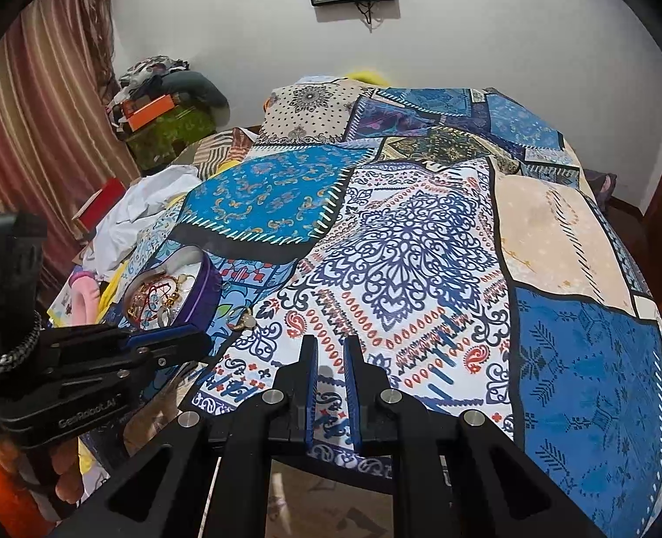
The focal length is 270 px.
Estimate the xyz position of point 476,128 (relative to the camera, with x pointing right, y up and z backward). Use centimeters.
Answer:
(33.5, 32.5, -49.4)

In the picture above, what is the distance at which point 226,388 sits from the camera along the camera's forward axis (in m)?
0.131

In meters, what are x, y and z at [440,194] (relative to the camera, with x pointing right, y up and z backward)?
(0.095, 0.065, -0.215)

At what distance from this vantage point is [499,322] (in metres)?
0.136

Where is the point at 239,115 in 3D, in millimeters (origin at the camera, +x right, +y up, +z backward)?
(-587, 1008, -1495)

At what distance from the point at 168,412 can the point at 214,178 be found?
32.3cm

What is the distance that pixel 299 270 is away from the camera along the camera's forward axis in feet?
0.690

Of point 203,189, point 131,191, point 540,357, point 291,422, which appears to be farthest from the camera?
point 131,191

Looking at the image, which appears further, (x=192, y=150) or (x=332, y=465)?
(x=192, y=150)

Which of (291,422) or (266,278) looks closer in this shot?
(291,422)

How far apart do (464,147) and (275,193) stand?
1.044 feet

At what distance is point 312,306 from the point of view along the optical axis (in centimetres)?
16.5

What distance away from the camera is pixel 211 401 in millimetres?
124

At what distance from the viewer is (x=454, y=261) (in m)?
0.173

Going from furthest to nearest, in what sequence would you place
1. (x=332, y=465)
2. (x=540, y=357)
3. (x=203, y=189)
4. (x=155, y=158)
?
(x=155, y=158) → (x=203, y=189) → (x=540, y=357) → (x=332, y=465)

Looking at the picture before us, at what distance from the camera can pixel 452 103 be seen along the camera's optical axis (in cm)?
59.1

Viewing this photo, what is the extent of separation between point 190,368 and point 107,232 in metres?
0.792

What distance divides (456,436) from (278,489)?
0.254 feet

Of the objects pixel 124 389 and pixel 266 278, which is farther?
pixel 266 278

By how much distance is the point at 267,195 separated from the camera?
12.59 inches

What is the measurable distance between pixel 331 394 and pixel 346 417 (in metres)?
0.016

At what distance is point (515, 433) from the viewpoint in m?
0.088

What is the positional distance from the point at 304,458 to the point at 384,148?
426 mm
